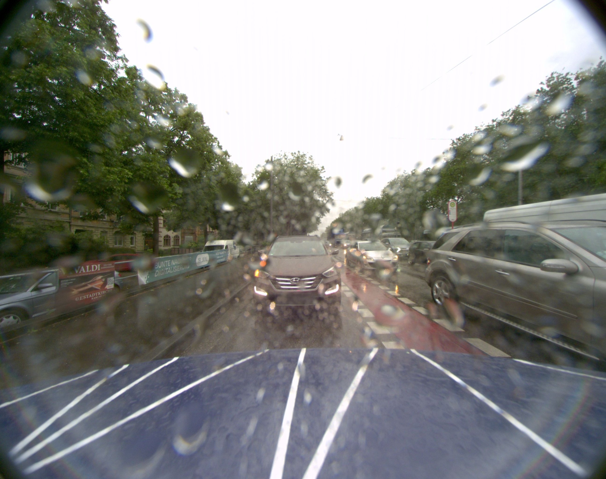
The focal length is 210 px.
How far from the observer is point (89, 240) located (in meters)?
18.7

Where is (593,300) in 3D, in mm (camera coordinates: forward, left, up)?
(2124, -2893, -581)

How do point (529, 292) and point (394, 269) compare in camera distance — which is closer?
point (529, 292)

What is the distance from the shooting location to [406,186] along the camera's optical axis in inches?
2270

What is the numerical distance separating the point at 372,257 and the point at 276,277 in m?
6.49

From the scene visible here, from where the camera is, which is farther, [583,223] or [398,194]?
[398,194]

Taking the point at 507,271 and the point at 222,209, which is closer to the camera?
the point at 507,271

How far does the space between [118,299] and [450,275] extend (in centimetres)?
771

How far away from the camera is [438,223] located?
5521 cm

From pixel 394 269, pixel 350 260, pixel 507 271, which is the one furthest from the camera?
pixel 350 260

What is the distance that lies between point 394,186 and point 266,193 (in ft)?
149

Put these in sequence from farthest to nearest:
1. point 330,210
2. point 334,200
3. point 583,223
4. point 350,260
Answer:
point 330,210
point 334,200
point 350,260
point 583,223

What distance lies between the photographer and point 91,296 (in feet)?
15.1

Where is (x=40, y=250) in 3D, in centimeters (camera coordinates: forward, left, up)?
(1551, 1923, -62)

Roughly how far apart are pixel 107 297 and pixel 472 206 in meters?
45.4

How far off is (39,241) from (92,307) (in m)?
18.0

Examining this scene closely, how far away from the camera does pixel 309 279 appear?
4.02m

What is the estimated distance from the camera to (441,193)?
121 ft

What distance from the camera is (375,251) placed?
10431 mm

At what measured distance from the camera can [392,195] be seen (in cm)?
5575

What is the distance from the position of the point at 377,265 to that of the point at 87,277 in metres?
9.03

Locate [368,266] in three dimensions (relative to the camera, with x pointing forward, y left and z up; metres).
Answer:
(9.31, -2.79, -1.07)

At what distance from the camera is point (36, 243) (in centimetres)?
1526
